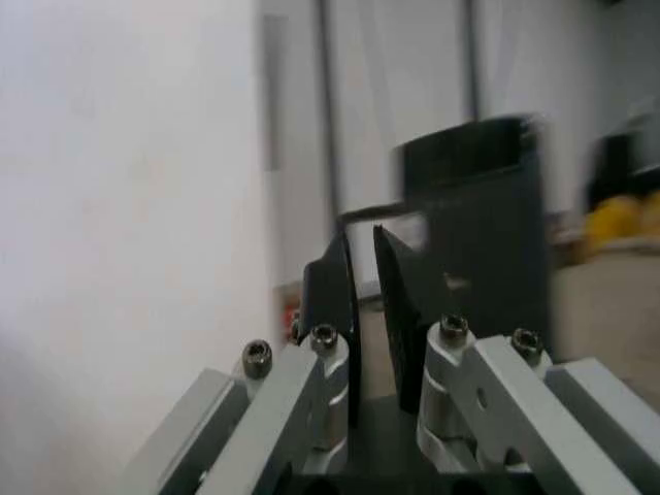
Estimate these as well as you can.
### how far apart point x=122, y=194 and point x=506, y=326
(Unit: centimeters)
52.2 cm

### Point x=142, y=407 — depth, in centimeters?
46.6 cm

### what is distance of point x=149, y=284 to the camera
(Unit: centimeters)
47.4 cm

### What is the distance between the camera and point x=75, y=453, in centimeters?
42.6 cm

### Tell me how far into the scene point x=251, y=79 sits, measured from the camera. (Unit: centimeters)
55.1 cm

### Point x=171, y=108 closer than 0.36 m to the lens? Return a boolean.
false

